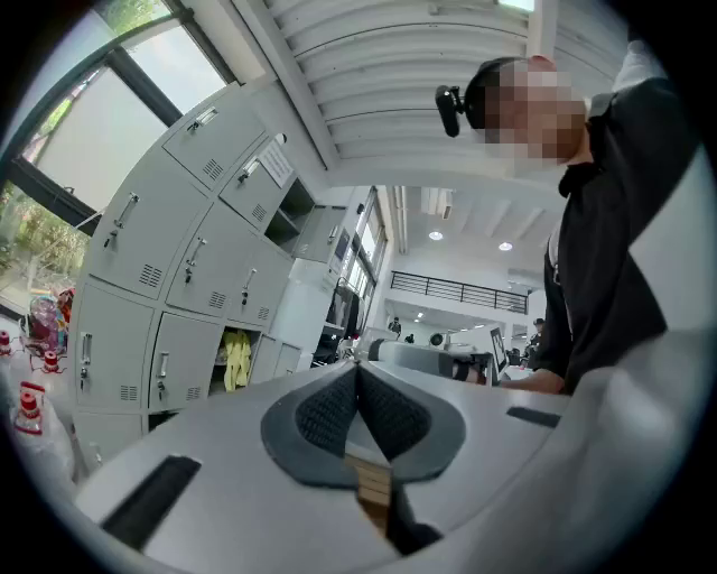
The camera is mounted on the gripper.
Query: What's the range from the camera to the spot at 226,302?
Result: 0.649 meters
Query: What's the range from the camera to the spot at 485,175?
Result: 1.217 meters
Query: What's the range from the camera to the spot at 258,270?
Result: 0.791 meters
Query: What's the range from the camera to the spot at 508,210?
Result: 3.480 meters
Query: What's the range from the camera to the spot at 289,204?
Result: 1.135 meters
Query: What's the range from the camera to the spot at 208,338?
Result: 0.576 meters
